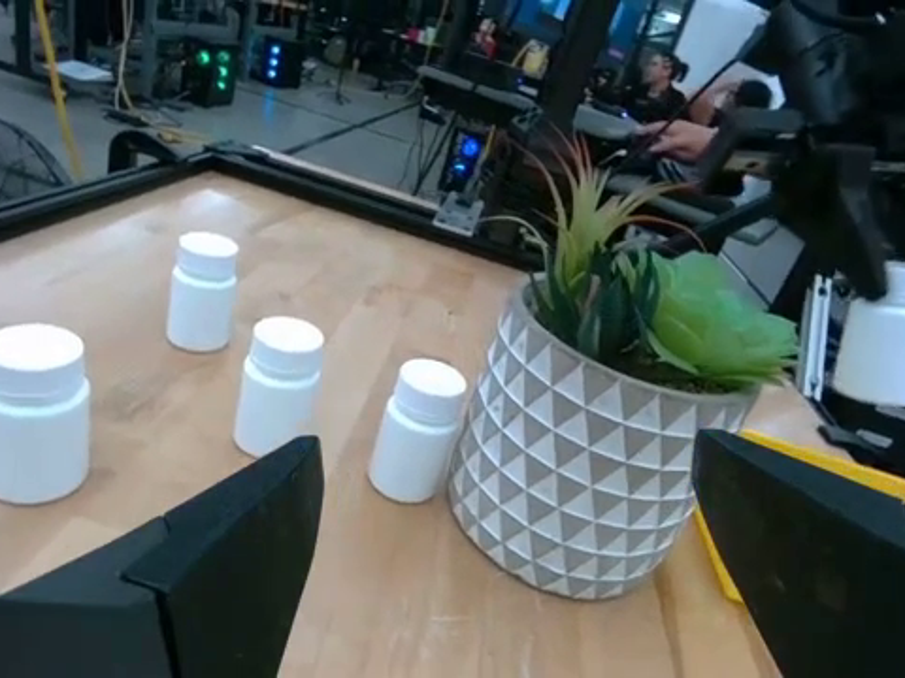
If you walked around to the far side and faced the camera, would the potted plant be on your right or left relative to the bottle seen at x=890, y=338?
Right.
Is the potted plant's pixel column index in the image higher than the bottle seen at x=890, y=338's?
No.
